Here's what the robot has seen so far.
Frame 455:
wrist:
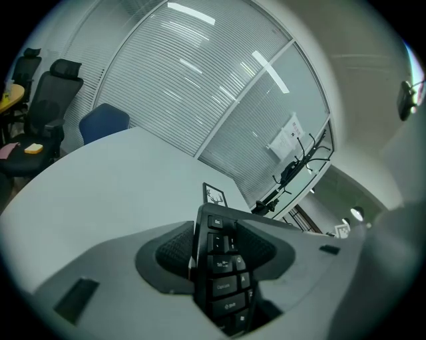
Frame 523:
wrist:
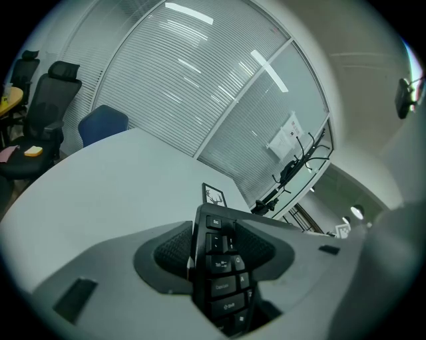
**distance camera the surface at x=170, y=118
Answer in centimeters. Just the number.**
67.9

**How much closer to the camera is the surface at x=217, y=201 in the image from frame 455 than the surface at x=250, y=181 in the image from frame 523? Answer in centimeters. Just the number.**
61.3

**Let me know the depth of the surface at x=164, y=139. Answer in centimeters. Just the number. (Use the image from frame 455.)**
74.5

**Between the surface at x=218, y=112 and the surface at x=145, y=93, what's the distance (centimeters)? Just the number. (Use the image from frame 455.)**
57.2

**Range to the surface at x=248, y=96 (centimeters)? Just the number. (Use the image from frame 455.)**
68.9

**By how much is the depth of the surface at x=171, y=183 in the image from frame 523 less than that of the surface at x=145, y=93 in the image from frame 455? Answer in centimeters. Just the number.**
11.5

